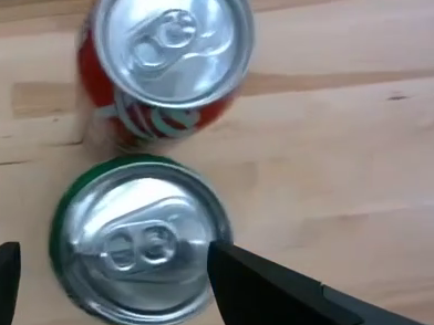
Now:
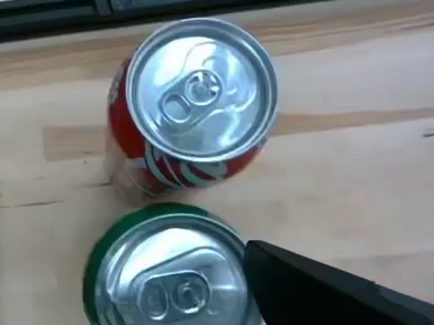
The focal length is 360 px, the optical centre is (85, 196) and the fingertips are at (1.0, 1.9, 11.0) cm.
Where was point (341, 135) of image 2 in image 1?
[314, 96]
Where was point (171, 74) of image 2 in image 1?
[143, 14]
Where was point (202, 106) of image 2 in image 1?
[175, 49]
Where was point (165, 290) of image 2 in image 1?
[132, 241]
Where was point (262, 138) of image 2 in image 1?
[238, 85]
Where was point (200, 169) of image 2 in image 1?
[172, 117]
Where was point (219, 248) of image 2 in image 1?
[189, 197]
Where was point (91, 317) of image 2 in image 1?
[56, 271]
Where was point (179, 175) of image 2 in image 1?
[150, 123]
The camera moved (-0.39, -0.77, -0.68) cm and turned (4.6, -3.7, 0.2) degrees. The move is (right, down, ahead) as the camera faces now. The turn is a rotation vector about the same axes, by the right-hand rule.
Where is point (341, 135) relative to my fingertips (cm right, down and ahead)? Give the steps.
In image 1: (314, 96)
Lens distortion: small
Corrected for the turn = (314, 96) rotated by (-4.6, 3.7, -0.2) degrees = (343, 122)
Disparity in y = 122 - 135 = -13 px
Pixels from centre = 122 - 196 = -74 px
Depth = (focal length · move down - pixels from centre · move ahead) / disparity = (360 · (-0.77) - (-74) · (-0.68)) / (-13) = (-277.2 - 50.32) / (-13) = -327.52 / (-13) = 25.2 cm
Right of the camera ≈ 18.2 cm
Down from the camera ≈ -4.3 cm
Offset = (right, down, depth) - fingertips = (18.2, -4.3, 25.2) - (1.0, 1.9, 11.0) = (17.2, -6.2, 14.2) cm
Between the fingers? no
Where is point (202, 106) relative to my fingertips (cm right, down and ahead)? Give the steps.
In image 1: (175, 49)
Lens distortion: small
Corrected for the turn = (175, 49) rotated by (-4.6, 3.7, -0.2) degrees = (197, 79)
Disparity in y = 79 - 106 = -27 px
Pixels from centre = 79 - 196 = -117 px
Depth = (focal length · move down - pixels from centre · move ahead) / disparity = (360 · (-0.77) - (-117) · (-0.68)) / (-27) = (-277.2 - 79.56) / (-27) = -356.76 / (-27) = 13.2 cm
Right of the camera = (x - centre x) · depth / focal length = (202 - 85) · 13.2 / 360 = 4.3 cm
Down from the camera = (y - centre y) · depth / focal length = (106 - 196) · 13.2 / 360 = -3.3 cm
Offset = (right, down, depth) - fingertips = (4.3, -3.3, 13.2) - (1.0, 1.9, 11.0) = (3.3, -5.2, 2.2) cm
Between the fingers? no
